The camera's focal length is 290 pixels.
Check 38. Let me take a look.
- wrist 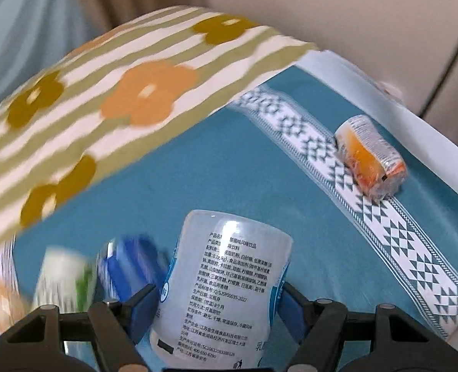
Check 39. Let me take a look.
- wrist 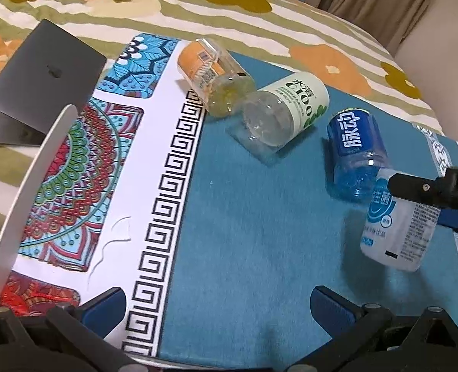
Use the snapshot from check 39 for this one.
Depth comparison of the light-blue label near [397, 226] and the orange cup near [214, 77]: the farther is the orange cup.
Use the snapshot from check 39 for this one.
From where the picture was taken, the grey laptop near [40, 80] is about 43.2 cm away.
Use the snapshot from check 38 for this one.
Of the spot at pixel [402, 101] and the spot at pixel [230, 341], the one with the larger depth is the spot at pixel [402, 101].
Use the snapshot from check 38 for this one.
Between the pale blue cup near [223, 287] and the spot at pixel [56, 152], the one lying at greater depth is the spot at pixel [56, 152].
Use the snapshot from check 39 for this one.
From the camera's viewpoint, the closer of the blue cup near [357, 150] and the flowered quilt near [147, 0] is the blue cup.
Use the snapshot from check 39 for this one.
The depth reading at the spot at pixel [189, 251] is 22.2 cm.
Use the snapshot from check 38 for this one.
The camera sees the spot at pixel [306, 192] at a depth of 30.8 cm.
